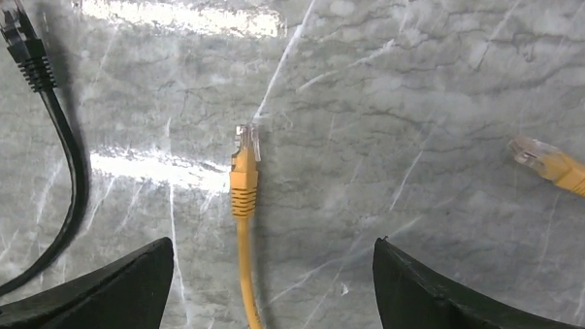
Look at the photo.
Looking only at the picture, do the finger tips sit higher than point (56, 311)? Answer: Yes.
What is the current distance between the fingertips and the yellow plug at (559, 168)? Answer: It measures 0.124 metres.
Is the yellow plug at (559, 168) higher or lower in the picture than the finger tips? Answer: The yellow plug at (559, 168) is higher in the picture.
